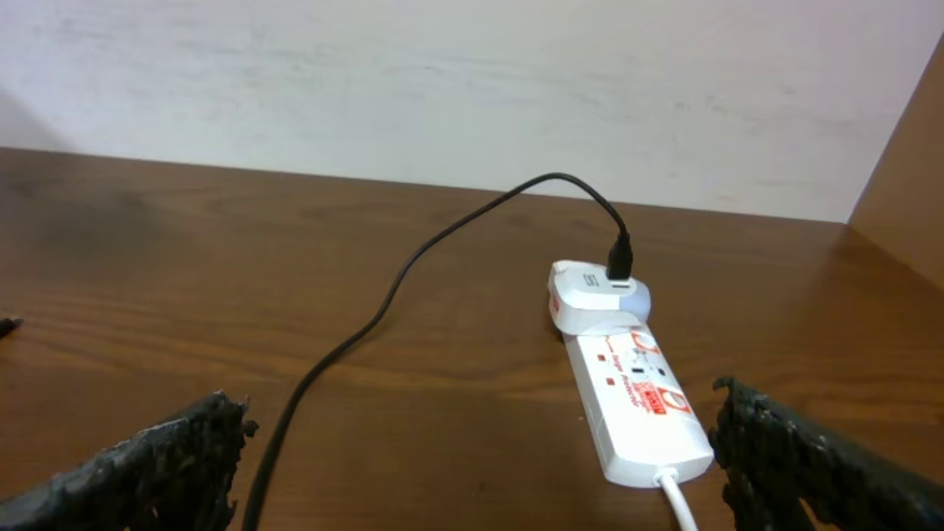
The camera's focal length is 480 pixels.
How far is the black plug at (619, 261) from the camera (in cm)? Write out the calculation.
True size ~ 3.4 cm
Edges: (619, 235), (619, 279)
Size in the image = 279 - 235 = 44 px
Distance = focal length * true size / size in the image = 480 * 3.4 / 44 = 37.1 cm
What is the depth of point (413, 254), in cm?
47.0
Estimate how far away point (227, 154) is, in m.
0.598
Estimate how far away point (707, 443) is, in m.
0.285
